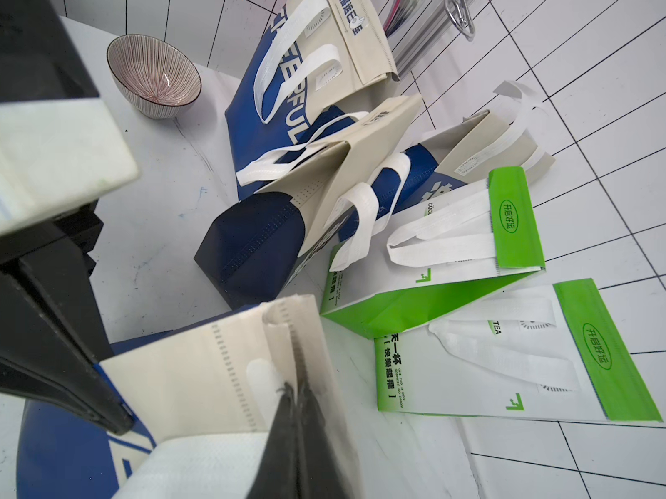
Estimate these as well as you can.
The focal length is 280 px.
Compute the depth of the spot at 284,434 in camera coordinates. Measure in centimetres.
7.1
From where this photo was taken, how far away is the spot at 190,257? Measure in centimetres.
33.9
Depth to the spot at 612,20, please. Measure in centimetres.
42.9
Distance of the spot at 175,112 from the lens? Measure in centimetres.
35.7
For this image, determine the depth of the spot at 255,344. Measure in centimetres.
9.1
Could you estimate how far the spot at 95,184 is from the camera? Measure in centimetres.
6.4
